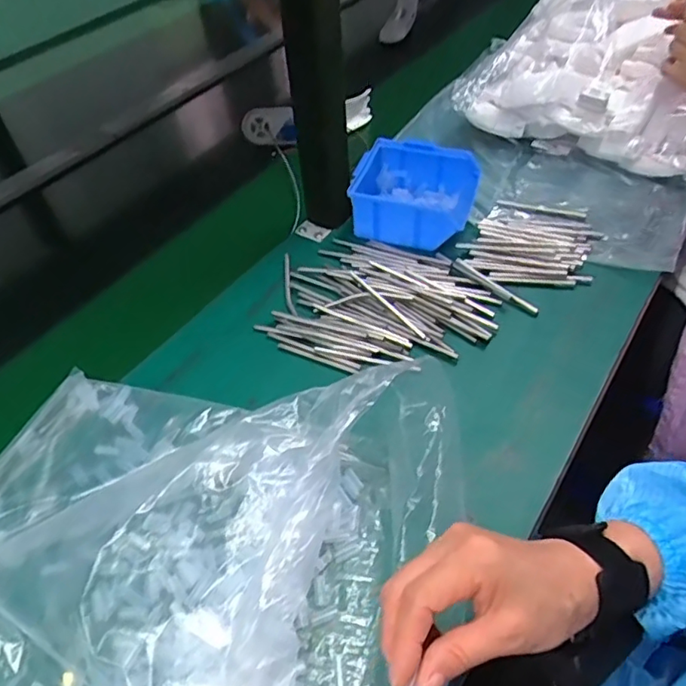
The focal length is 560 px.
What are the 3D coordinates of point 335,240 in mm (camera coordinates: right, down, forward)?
(-9, -124, 671)

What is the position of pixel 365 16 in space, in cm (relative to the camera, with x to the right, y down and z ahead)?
(4.8, -68.5, 117.4)

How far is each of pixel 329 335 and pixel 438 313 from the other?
0.375ft

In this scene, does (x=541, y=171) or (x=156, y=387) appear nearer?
(x=156, y=387)

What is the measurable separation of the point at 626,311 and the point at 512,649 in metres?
0.403

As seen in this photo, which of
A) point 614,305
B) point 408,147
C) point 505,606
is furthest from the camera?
point 408,147

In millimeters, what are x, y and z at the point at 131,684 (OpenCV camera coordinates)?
(-140, 227, 371)

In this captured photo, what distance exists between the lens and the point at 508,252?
62.9 cm

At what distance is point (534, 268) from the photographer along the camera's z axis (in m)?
0.612

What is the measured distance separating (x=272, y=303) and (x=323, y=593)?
0.300m

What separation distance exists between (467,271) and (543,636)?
398 mm

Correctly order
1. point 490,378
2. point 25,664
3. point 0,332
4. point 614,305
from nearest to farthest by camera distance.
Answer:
point 25,664 → point 490,378 → point 614,305 → point 0,332

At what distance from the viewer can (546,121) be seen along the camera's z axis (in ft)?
2.448

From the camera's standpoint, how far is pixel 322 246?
66.6 cm

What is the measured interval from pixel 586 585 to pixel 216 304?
0.427 meters

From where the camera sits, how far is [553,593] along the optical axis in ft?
0.972

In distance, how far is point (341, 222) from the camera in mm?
682

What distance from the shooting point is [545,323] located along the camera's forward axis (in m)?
0.578

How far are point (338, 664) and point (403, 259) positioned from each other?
1.357 feet

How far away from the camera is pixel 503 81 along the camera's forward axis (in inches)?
30.53

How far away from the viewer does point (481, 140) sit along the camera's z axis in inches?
31.88

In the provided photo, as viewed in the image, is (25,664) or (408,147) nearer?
(25,664)
